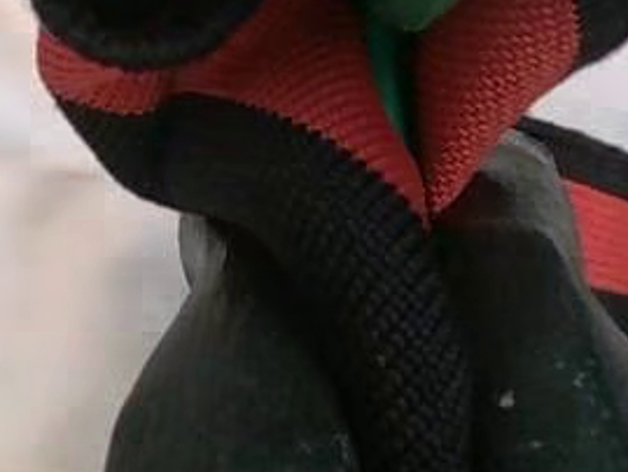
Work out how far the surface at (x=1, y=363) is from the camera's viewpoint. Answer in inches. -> Approx. 30.5 inches.
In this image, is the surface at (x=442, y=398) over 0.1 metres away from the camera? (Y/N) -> N.
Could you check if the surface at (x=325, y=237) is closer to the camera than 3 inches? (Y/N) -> Y.
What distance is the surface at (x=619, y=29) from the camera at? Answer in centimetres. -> Approx. 6.8 centimetres.
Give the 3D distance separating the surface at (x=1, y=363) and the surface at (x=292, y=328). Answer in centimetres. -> Approx. 76.4 centimetres.
